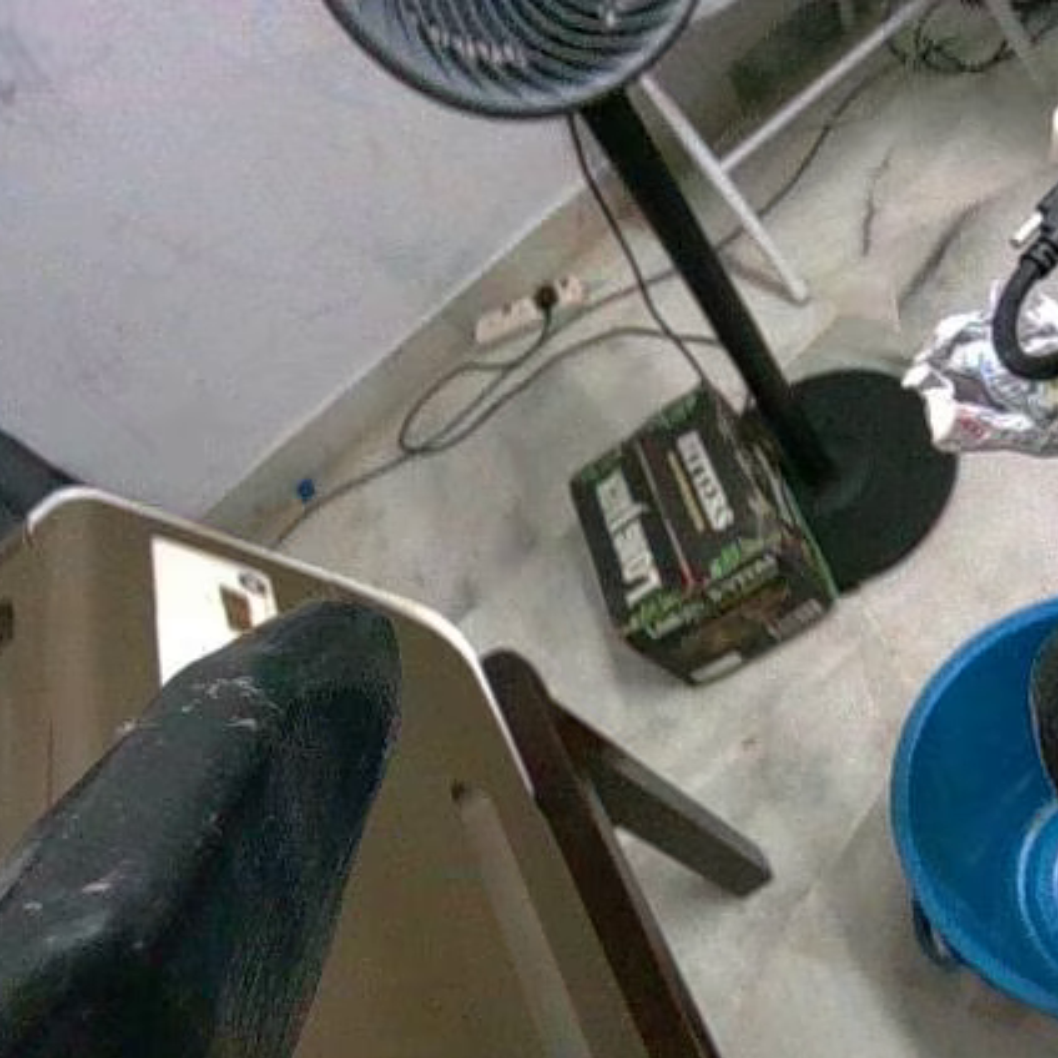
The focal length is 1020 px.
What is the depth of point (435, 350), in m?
1.471
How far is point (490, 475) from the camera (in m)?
1.336
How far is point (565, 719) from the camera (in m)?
0.659
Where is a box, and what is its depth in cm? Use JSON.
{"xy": [704, 555], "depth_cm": 93.8}
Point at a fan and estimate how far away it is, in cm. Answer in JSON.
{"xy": [867, 472], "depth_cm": 105.2}
